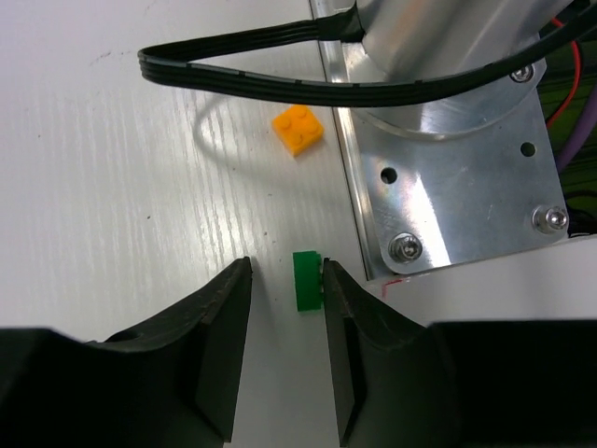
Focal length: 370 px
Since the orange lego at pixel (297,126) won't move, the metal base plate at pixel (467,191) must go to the left in the image to meet it.
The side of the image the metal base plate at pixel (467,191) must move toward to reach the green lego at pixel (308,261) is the left.
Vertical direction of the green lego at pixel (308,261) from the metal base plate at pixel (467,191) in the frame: down
